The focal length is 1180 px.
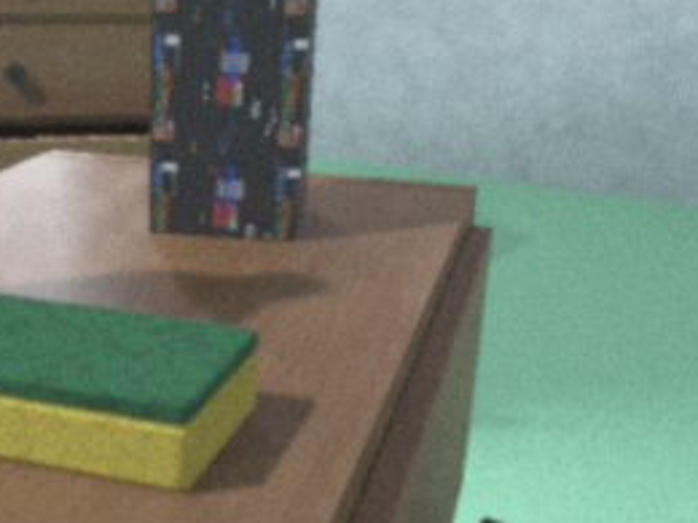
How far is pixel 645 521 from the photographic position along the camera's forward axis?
1.399m

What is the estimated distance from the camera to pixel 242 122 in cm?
51.5

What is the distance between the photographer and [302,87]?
510 mm

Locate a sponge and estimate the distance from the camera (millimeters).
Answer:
(65, 387), 289 millimeters

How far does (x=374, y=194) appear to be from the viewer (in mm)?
628

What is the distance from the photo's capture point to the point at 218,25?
50.4 cm

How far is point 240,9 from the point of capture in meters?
0.502

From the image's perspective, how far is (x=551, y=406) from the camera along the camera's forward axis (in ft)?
5.622
